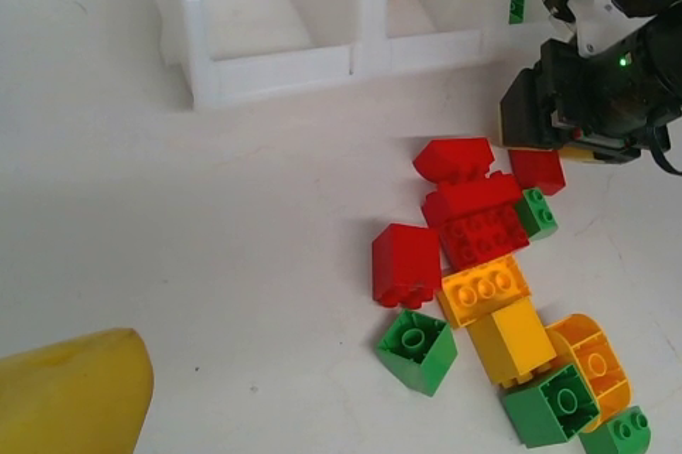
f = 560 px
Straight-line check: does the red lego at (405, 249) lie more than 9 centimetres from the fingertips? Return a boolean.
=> true
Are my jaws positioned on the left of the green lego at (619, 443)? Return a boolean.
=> true
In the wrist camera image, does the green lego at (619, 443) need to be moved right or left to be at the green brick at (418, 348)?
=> left
